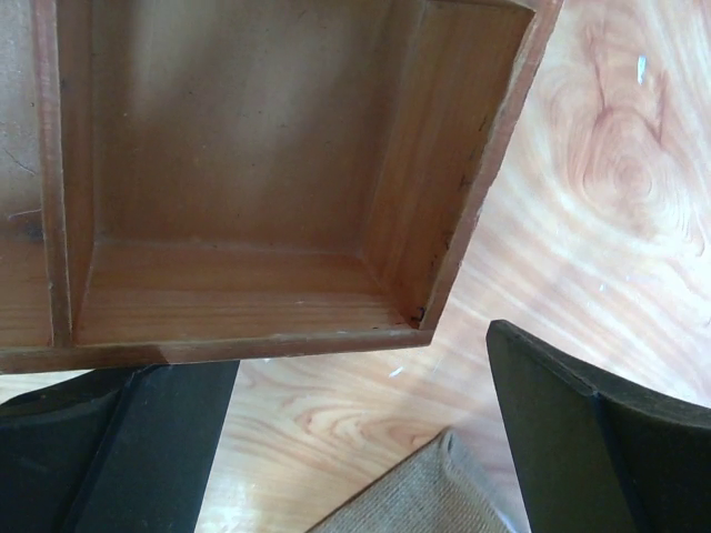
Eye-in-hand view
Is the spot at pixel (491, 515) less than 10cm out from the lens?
Nope.
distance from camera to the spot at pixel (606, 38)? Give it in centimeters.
15.5cm.
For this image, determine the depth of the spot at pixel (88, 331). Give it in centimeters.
8.3cm.
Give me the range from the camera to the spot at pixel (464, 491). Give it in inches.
8.9in.
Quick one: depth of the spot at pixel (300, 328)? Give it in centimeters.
9.9cm.
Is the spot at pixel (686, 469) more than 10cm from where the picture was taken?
Nope.
